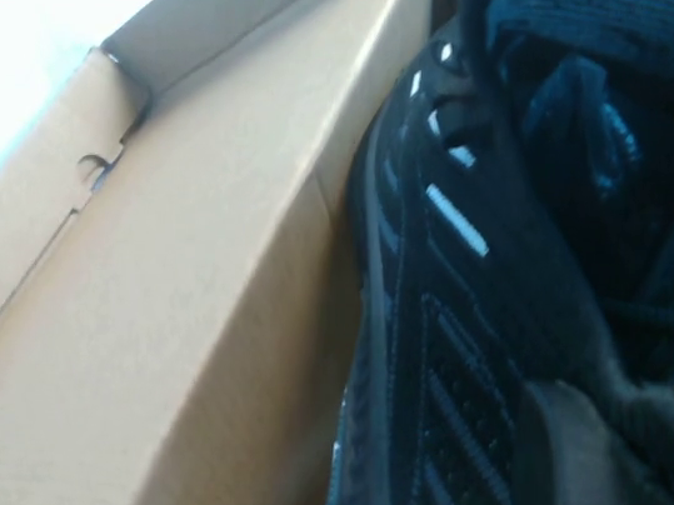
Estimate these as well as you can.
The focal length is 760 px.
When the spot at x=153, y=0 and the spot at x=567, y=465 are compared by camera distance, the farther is the spot at x=153, y=0.
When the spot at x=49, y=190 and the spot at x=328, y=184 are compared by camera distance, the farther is the spot at x=49, y=190.
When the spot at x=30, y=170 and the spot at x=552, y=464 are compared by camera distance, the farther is the spot at x=30, y=170.
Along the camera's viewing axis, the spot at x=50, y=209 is 342mm out.
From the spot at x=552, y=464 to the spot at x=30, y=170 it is 310mm.
